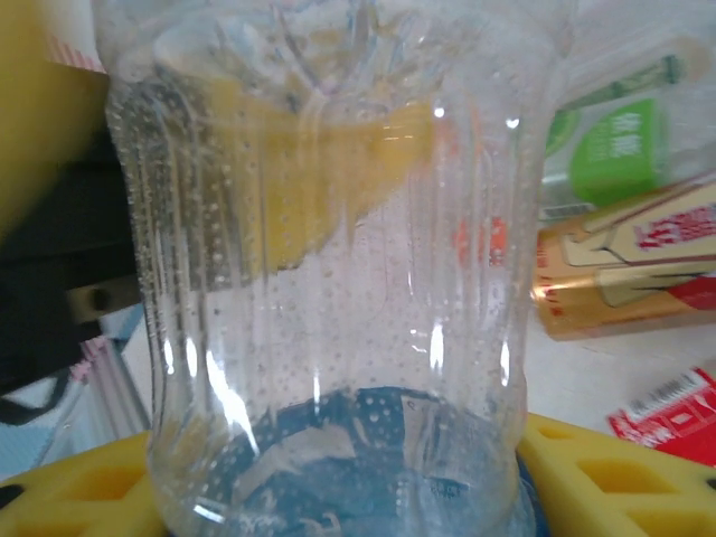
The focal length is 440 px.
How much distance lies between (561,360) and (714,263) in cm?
10.5

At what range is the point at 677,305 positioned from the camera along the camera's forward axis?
19.8 centimetres

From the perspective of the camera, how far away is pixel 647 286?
0.200m

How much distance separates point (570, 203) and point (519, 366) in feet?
0.343

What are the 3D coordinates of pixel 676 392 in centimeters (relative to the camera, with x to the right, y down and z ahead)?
(14.0, 5.3, 18.8)

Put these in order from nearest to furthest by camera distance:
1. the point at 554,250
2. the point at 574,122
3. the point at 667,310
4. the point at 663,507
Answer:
the point at 663,507
the point at 667,310
the point at 554,250
the point at 574,122

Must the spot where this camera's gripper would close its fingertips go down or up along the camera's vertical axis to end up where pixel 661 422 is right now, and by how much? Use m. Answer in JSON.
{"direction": "down", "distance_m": 0.029}

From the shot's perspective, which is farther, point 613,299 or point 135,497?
point 613,299

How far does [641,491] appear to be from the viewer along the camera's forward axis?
6.8 cm

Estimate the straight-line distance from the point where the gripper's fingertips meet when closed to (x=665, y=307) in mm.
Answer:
180

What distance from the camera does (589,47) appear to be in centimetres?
27.0

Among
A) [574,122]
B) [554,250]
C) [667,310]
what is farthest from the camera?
[574,122]

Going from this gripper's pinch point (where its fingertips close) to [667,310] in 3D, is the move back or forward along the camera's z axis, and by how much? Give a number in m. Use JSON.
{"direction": "forward", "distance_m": 0.109}

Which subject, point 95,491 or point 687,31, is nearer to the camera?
point 95,491

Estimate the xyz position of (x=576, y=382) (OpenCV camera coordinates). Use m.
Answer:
(0.133, 0.066, 0.258)

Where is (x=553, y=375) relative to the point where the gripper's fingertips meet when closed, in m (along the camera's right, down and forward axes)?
(0.121, 0.029, 0.175)

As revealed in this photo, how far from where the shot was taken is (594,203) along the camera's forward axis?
0.825ft

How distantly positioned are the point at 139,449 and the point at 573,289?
8.09 inches

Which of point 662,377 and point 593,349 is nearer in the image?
point 662,377

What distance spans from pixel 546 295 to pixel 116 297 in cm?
19.6

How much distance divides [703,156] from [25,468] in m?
0.874

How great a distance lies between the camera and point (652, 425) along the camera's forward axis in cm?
18.3

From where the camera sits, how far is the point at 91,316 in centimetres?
10.8

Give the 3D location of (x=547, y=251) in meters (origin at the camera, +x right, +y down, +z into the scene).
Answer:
(0.102, -0.010, 0.230)

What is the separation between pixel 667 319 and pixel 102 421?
655 mm

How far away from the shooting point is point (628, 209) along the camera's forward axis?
21.5cm

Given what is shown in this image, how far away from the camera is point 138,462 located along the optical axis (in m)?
0.070
